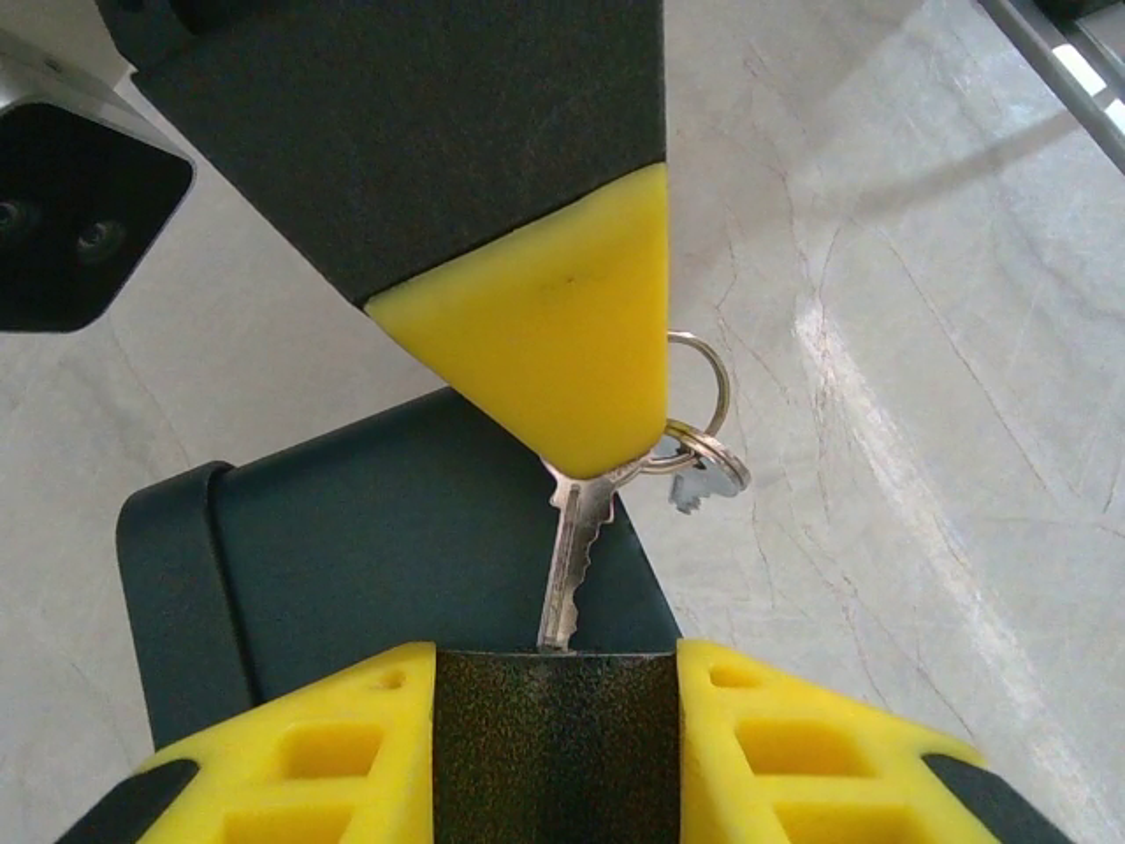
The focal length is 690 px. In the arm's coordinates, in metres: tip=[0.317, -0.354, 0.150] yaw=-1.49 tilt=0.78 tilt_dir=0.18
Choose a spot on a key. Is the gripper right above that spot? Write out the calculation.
Key: at (584, 502)
Going straight down, the gripper lands at: (558, 685)
Gap right in the image: about 0.004 m
Gap up in the image: about 0.024 m
Image right, in the arm's axes = (cos(yaw), sin(yaw)) = (cos(-1.49), sin(-1.49)) = (0.081, -0.997)
Image up, in the arm's axes = (-sin(yaw), cos(yaw)) = (0.997, 0.081)
Move = gap right * image right + gap up * image up = 0.004 * (0.081, -0.997) + 0.024 * (0.997, 0.081) = (0.024, -0.002) m
Target = tip + move = (0.317, -0.354) + (0.024, -0.002) = (0.341, -0.356) m
Distance to move = sqrt(0.024^2 + (-0.002)^2) = 0.024 m
Lined up (within 0.02 m)? 0.024 >= 0.02, so no
